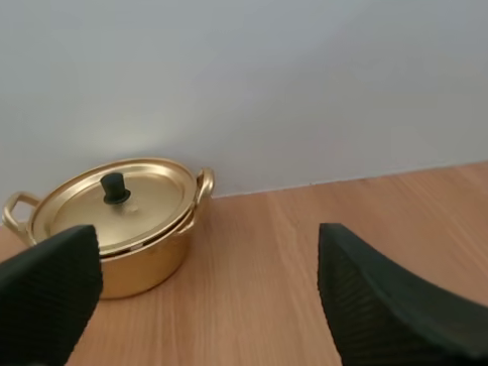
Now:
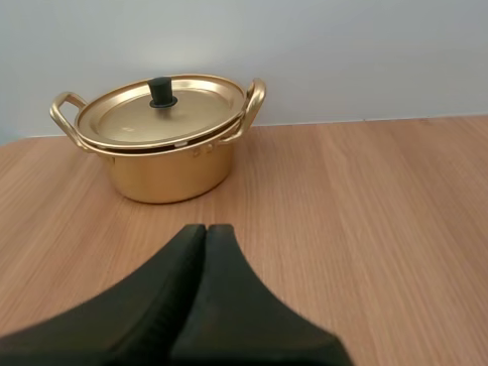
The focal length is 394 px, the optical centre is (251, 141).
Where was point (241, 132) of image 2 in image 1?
[194, 221]
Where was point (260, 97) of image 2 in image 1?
[209, 187]
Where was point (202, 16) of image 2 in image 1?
[150, 103]
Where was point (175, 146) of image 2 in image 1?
[131, 249]
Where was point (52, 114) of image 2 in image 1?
[4, 219]
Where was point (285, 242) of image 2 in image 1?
[242, 329]
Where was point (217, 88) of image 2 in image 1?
[168, 172]
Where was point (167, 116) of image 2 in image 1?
[122, 212]
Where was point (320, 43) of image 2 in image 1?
[263, 121]
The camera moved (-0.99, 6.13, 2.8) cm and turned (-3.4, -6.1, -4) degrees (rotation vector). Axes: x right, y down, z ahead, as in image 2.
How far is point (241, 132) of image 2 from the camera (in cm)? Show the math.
Match in image 1: (194, 221)
Lens distortion: small
Corrected for the turn = (194, 221) rotated by (3.4, 6.1, 4) degrees = (232, 194)
Parallax in y = 194 − 132 = 62 px
Pixels from centre = 194 − 141 = 53 px
Depth = (focal length × move down − pixels from centre × move ahead) ÷ parallax = (394 × 6.13 − 53 × 2.8) ÷ 62 = (2415.22 − 148.4) ÷ 62 = 2266.82 ÷ 62 = 36.6 cm
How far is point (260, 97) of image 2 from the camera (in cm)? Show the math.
Match in image 1: (209, 187)
Lens distortion: small
Corrected for the turn = (209, 187) rotated by (3.4, 6.1, 4) degrees = (249, 162)
Parallax in y = 162 − 97 = 65 px
Pixels from centre = 162 − 141 = 21 px
Depth = (focal length × move down − pixels from centre × move ahead) ÷ parallax = (394 × 6.13 − 21 × 2.8) ÷ 65 = (2415.22 − 58.8) ÷ 65 = 2356.42 ÷ 65 = 36.3 cm
